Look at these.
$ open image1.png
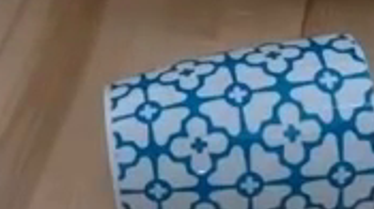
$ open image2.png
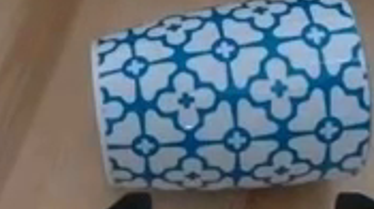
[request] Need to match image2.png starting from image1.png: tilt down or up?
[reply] down
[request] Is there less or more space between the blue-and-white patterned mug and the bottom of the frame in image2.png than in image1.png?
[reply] more
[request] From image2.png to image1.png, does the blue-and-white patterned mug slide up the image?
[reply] no
